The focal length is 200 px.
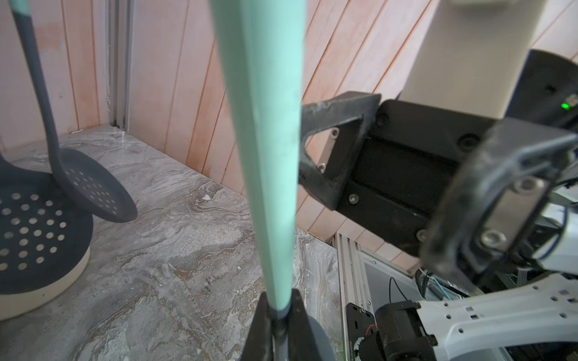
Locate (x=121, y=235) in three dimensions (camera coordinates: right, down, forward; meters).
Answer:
(-0.283, 0.083, 0.353)

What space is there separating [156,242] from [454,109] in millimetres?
441

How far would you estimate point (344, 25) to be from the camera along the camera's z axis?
1.380 ft

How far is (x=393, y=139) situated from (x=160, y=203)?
46.4 centimetres

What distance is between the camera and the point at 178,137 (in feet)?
1.928

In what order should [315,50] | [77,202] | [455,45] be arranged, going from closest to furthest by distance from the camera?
[455,45]
[77,202]
[315,50]

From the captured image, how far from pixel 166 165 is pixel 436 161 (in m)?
0.568

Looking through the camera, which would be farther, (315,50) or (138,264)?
(315,50)

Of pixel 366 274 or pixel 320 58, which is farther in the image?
pixel 366 274

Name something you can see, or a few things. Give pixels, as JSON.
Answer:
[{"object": "mint handle", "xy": [269, 155]}]

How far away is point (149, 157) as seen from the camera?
20.22 inches

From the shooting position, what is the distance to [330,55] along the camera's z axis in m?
0.448

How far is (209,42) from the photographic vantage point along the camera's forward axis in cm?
46.9

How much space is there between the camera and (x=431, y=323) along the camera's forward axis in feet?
1.006

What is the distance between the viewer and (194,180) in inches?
20.85

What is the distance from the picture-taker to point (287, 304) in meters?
0.072

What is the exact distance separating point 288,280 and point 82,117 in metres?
0.662

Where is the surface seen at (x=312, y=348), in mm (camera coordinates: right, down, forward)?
(9, 48, 63)
